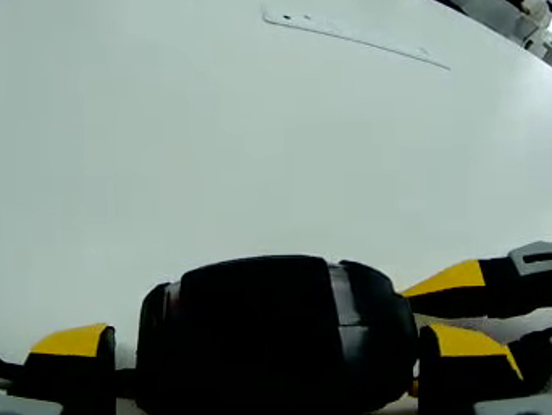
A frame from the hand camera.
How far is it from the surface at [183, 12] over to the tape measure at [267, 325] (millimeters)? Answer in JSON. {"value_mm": 372}
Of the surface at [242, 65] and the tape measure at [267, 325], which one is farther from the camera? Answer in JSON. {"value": "surface at [242, 65]"}
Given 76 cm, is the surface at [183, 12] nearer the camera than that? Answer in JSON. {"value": true}
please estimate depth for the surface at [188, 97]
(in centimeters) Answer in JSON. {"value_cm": 24}
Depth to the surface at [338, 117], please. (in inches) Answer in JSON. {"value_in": 11}
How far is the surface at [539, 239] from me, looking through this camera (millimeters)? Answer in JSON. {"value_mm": 253}
